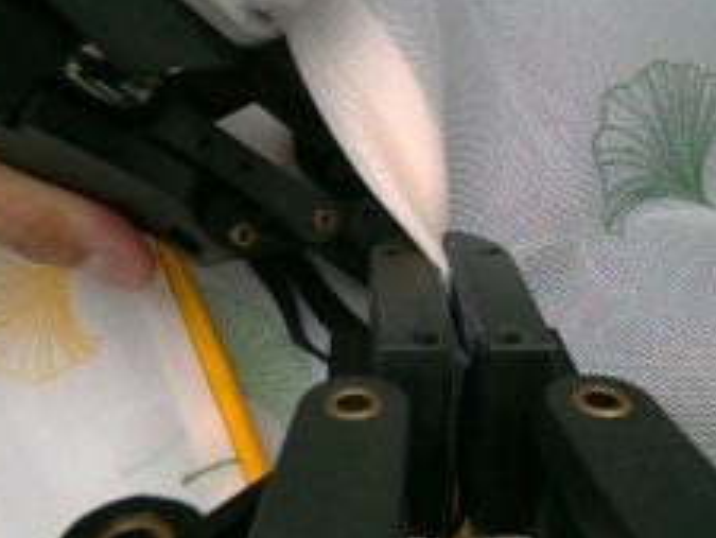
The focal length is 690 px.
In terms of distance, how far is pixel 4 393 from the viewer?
186mm

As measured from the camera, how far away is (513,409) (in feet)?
0.263

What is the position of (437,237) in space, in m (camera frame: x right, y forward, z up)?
(0.014, 0.122, 0.006)

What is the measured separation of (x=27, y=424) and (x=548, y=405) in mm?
154

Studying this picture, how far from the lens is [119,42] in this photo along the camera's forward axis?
11.9cm

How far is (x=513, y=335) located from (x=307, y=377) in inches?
4.48

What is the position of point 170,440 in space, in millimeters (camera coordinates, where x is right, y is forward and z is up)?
(-48, 180, -44)

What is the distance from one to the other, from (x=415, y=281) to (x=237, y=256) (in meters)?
0.069

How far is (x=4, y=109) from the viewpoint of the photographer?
0.118 m

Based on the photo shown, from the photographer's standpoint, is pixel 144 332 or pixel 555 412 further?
pixel 144 332

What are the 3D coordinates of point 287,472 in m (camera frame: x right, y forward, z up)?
(-0.006, 0.063, -0.018)

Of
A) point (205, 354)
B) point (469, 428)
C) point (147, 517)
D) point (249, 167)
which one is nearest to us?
point (147, 517)

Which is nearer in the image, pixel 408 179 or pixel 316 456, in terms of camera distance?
pixel 316 456

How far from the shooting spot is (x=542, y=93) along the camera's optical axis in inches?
7.83

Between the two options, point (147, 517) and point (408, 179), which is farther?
point (408, 179)

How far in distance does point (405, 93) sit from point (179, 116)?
47 mm

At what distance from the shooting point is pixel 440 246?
11.9cm

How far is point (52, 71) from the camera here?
0.121 m

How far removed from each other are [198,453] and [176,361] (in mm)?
27

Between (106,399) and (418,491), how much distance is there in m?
0.126

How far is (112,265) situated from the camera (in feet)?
0.467

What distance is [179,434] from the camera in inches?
7.12

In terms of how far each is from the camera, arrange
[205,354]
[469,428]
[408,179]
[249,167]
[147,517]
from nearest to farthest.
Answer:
[147,517] < [469,428] < [408,179] < [249,167] < [205,354]
